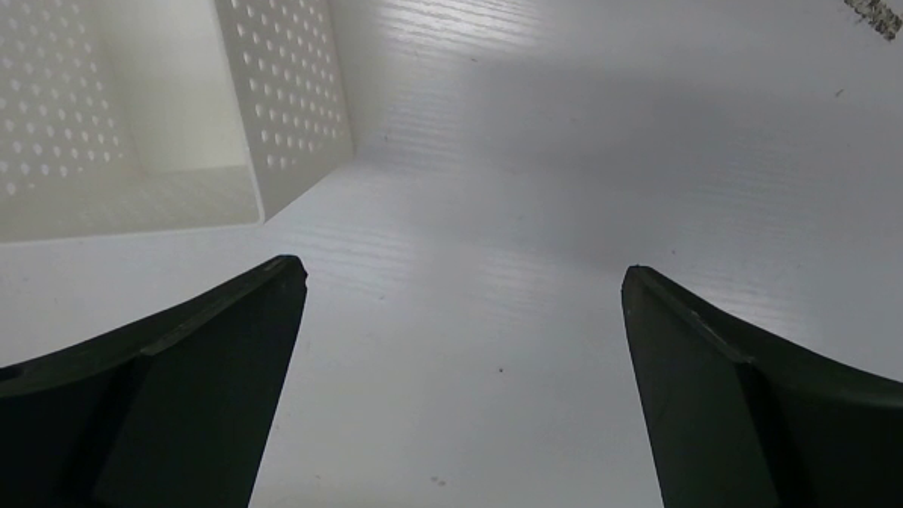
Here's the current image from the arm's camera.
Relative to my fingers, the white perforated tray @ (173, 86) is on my left.
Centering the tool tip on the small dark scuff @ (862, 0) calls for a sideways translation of 16.9 cm to the right.
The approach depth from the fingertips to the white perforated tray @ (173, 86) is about 15.2 cm.
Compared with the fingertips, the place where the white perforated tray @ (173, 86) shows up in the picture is higher.
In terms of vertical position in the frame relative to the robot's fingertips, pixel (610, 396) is further down.
